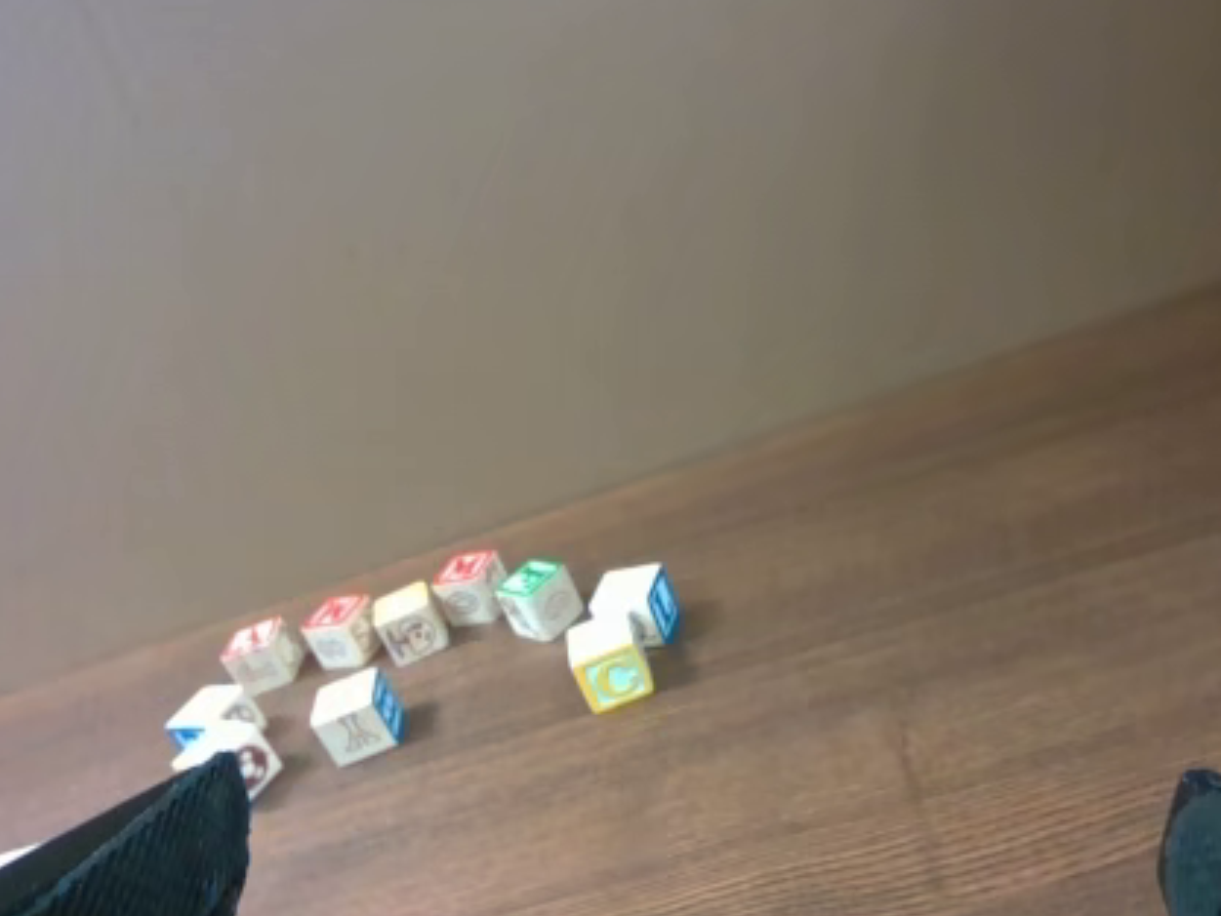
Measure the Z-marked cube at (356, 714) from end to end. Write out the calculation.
True size ≈ 3.8 cm
Edges: (341, 679), (372, 752)
Apparent size = √((372 − 341)² + (752 − 679)²) = 79 px
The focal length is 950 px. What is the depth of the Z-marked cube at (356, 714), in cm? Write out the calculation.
Depth = focal length × true size ÷ apparent size = 950 × 3.8 ÷ 79 = 45.7 cm
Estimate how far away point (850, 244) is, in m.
0.593
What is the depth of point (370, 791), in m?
0.428
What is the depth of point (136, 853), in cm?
7.7
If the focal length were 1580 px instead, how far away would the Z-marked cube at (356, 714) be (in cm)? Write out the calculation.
Depth = focal length × true size ÷ apparent size = 1580 × 3.8 ÷ 79 = 76.0 cm
